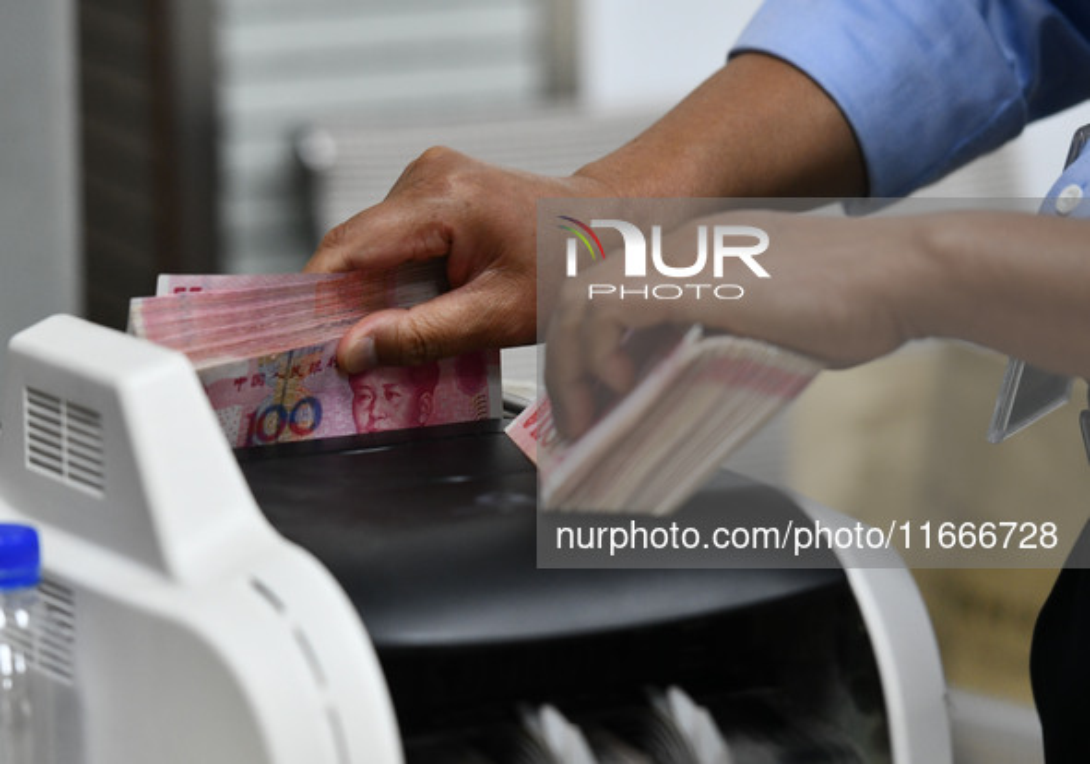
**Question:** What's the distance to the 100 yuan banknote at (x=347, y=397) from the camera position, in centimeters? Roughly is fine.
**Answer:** approximately 96 centimeters

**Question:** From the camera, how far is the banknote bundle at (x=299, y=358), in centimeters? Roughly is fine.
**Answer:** approximately 94 centimeters

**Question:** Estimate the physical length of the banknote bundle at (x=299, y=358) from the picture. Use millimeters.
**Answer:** approximately 152 millimeters

